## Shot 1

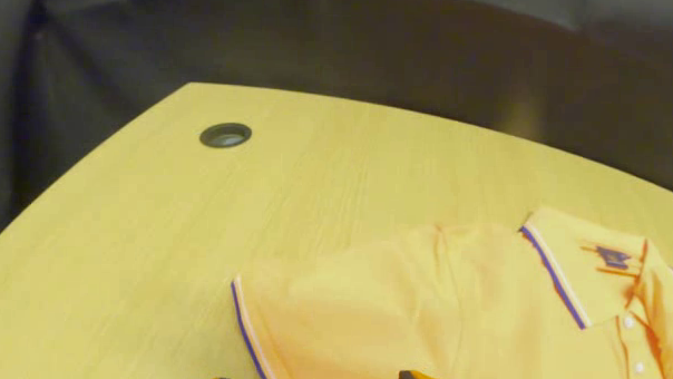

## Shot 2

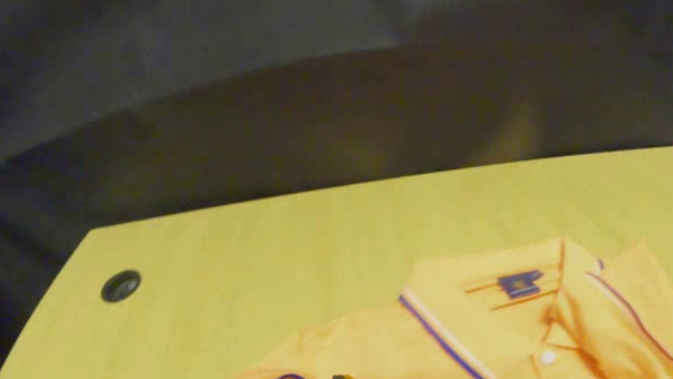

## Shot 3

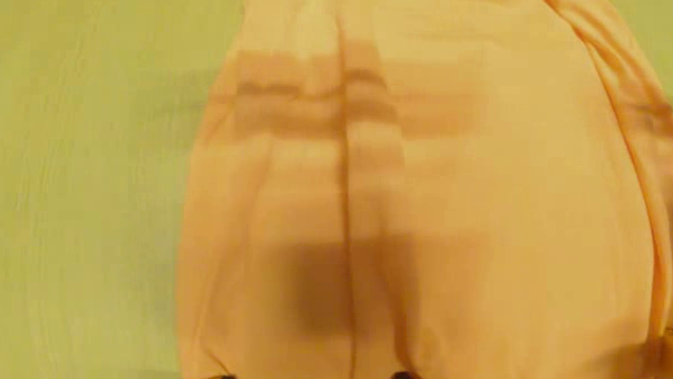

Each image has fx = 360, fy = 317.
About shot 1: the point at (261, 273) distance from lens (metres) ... 0.218
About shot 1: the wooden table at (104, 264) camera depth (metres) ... 0.205
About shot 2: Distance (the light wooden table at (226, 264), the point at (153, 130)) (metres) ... 0.226
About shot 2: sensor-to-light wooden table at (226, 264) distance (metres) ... 0.352
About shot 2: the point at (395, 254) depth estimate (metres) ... 0.334
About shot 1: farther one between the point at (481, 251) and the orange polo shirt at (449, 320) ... point at (481, 251)
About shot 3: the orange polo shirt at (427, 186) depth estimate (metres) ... 0.145
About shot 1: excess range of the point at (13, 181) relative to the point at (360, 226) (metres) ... 0.282
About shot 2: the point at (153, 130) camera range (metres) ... 0.413
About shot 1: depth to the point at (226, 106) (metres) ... 0.431
